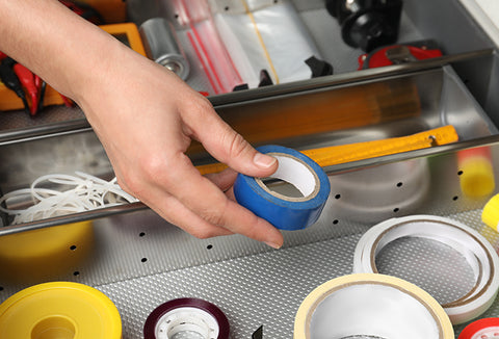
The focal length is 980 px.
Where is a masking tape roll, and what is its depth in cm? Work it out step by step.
Position in the image: (283, 203)
Edge pixels: (234, 193), (330, 187)
Span in pixels = √((330 − 234)² + (193 − 187)²) = 96 px
Actual span ≈ 6.3 cm
Depth = focal length × actual span ÷ span in pixels = 980 × 6.3 ÷ 96 = 64.3 cm
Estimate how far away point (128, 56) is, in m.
0.646
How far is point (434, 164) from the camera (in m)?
0.747
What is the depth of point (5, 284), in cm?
72.8
